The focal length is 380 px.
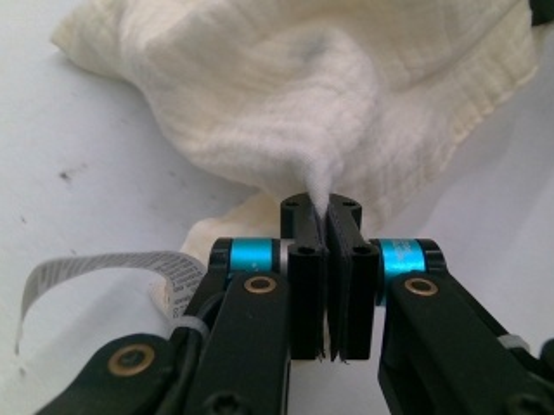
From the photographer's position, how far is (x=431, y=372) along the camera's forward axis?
5.5cm

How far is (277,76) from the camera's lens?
0.442 feet

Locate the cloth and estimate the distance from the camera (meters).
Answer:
(321,95), 0.118 meters

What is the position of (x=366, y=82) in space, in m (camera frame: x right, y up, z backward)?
(0.029, 0.041, -0.120)

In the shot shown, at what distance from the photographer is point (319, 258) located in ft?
0.260

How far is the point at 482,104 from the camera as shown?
0.554ft

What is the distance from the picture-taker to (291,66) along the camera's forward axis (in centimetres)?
13.2

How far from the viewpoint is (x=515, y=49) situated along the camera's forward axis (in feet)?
0.532

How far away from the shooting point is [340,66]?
4.69 inches

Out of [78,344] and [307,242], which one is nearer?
[307,242]

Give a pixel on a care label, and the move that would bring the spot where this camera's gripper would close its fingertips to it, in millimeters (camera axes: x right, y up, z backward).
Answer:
[113,263], offset (-78, -16, -40)

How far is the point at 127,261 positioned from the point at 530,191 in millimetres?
186

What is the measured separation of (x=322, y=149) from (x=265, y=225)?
5.1 cm

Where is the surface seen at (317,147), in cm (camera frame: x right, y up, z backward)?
(1.2, 1.7, -10.6)

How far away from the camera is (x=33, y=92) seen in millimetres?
213

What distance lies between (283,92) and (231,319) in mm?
92

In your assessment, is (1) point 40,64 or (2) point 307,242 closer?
(2) point 307,242

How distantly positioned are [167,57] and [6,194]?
107mm

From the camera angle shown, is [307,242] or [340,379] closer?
[307,242]
